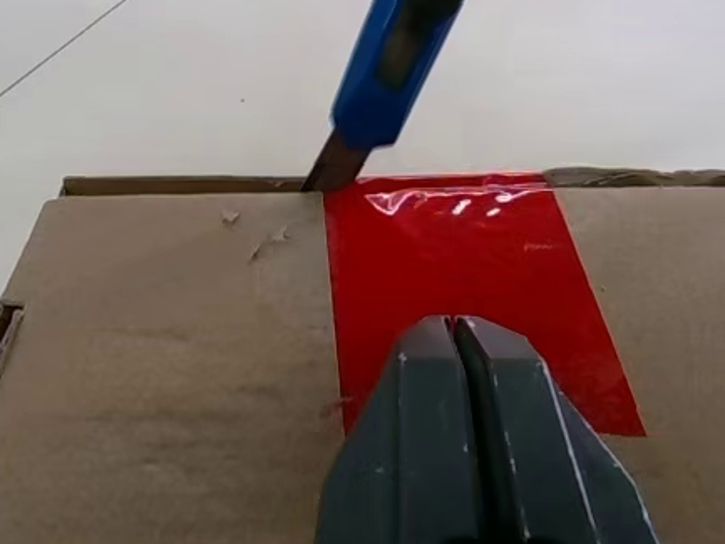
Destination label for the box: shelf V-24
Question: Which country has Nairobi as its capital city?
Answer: Nairobi is the capital city of Kenya.

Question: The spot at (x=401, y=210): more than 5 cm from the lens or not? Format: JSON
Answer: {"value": true}

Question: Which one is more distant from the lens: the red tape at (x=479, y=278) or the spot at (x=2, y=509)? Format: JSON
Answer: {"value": "red tape at (x=479, y=278)"}

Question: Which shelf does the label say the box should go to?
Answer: The label says the box should go to shelf V-24.

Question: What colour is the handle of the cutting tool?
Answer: The handle of the cutting tool is blue.

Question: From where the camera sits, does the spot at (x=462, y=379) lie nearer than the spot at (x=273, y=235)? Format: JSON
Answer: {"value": true}

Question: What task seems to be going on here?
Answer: Someone or something seems to be cutting open a taped cardboard box.

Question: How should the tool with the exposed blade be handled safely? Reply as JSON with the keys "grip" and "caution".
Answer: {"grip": "hold it by the handle", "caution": "keep the blade away from people and retract or cover it when not in use"}

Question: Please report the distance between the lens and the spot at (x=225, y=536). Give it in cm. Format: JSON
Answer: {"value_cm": 8.6}

